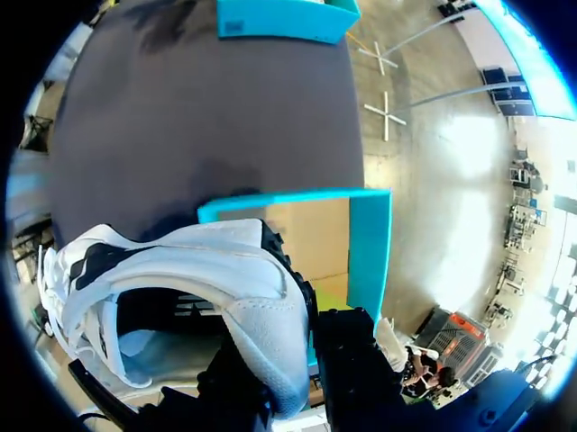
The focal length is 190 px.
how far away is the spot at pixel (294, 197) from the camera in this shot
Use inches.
9.9
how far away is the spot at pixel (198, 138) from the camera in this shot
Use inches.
12.3
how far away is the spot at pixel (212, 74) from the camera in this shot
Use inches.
11.1
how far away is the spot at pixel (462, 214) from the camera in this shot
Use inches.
76.9
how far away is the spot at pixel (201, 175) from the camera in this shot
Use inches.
13.0
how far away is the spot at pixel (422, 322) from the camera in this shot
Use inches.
86.5
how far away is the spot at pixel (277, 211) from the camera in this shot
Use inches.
15.1
